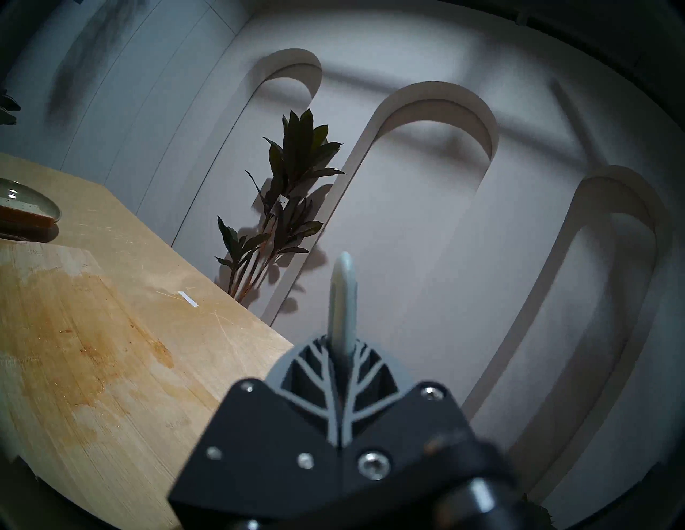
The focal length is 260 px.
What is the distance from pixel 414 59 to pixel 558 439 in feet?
8.57

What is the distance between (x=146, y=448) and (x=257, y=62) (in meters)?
2.69

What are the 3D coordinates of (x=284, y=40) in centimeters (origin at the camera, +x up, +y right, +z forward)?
(190.7, -46.2, 193.9)

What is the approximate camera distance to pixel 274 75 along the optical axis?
216.2 centimetres

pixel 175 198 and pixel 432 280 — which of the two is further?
pixel 175 198

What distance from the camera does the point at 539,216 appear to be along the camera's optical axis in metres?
1.28

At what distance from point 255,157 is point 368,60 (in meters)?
1.14

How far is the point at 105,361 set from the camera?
17.5 centimetres

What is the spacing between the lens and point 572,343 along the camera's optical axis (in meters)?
1.31

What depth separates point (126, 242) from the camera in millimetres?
444

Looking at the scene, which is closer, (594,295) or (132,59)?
(594,295)

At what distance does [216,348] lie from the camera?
1.027 ft

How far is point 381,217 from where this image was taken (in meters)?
1.74

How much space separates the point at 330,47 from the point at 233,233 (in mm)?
1594

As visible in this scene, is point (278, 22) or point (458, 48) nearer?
point (458, 48)

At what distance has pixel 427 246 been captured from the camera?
1628mm

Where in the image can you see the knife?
(344, 296)

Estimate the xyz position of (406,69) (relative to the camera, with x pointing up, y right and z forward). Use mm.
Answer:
(1314, 455, 1594)
